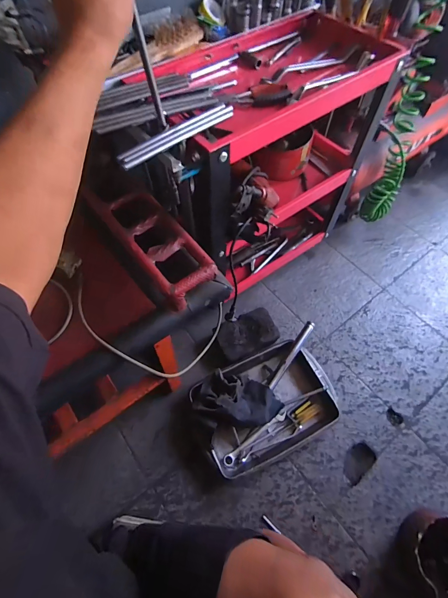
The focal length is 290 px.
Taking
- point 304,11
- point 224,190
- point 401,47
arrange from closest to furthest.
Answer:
1. point 224,190
2. point 401,47
3. point 304,11

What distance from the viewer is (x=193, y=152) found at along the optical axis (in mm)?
435

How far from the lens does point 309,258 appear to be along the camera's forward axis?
3.315 ft

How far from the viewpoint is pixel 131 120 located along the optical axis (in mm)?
449

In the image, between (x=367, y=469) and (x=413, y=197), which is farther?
(x=413, y=197)

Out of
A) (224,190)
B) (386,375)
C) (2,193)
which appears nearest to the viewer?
(2,193)

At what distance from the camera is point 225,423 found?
74.4 cm

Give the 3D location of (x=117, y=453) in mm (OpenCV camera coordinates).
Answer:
(-268, 389, 721)

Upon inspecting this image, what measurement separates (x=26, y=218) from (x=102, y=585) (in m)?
0.337

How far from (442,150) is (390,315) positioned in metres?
0.771

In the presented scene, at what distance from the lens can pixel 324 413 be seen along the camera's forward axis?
0.740m

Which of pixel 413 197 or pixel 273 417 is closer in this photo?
pixel 273 417

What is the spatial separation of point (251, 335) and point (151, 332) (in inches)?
15.10

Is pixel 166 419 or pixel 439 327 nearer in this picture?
pixel 166 419

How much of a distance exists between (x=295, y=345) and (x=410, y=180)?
3.086ft

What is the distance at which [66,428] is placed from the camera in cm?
60.8

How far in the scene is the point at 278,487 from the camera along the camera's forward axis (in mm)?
683

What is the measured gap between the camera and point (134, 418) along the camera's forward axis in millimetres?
749

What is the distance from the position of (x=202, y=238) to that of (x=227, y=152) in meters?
0.184

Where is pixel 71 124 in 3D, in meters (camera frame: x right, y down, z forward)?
(-0.140, -0.160, 0.272)

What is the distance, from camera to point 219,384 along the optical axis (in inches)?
28.54

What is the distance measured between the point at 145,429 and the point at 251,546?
0.471 m

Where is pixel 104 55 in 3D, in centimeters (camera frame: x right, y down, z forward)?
(-11.1, -22.6, 27.6)
